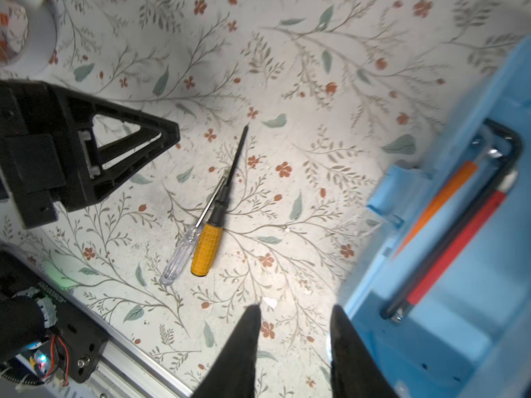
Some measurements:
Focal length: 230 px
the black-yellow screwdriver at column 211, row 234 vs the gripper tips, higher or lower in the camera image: higher
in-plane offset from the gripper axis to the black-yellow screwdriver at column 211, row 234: 8.6 centimetres to the left / 6.5 centimetres down
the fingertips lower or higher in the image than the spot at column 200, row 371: higher
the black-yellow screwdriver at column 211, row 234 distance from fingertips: 17.5 centimetres
